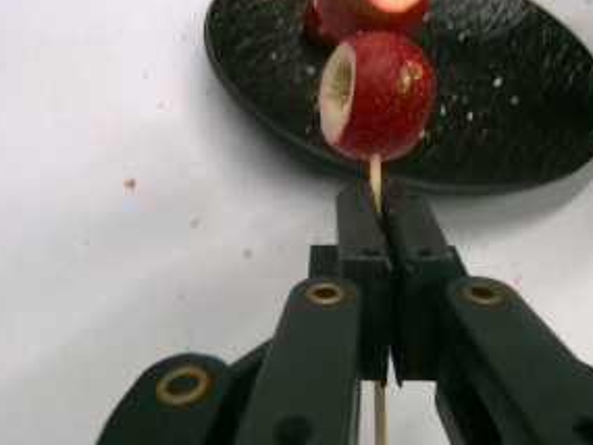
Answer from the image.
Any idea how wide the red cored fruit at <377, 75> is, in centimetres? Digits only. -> 2.5
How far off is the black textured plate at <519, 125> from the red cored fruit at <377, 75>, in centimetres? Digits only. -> 15.2
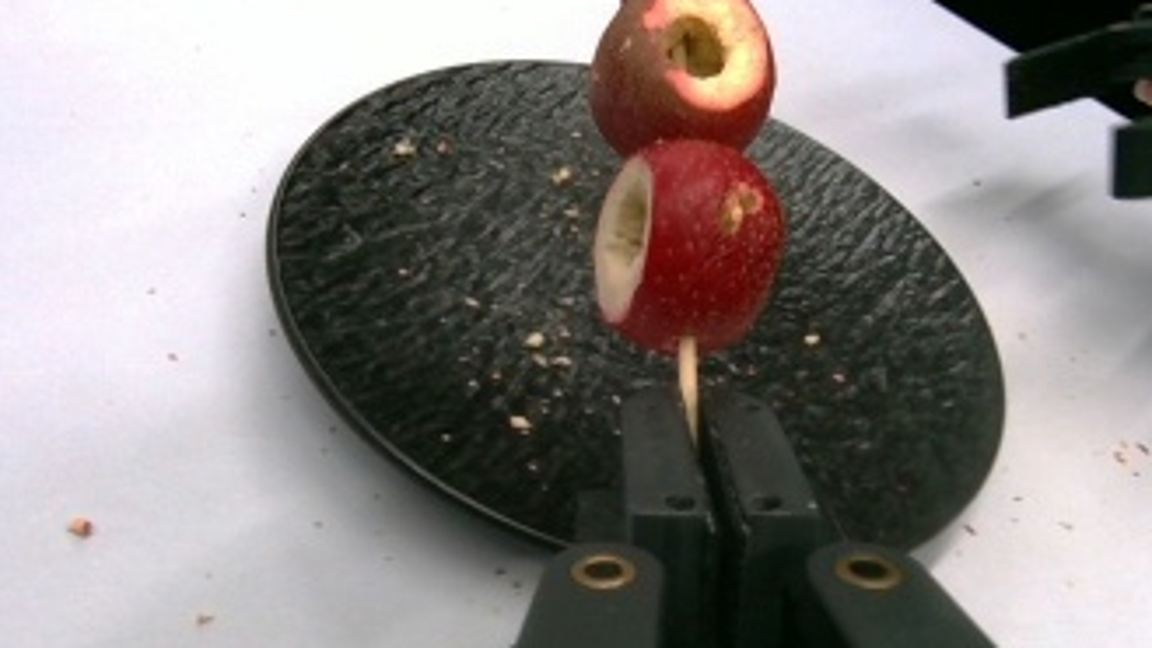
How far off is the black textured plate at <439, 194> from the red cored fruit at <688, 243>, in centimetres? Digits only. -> 15.4
